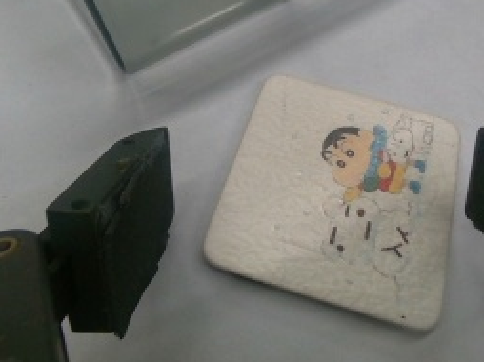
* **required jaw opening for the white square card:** 5.8 cm.
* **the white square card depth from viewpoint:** 10.8 cm.
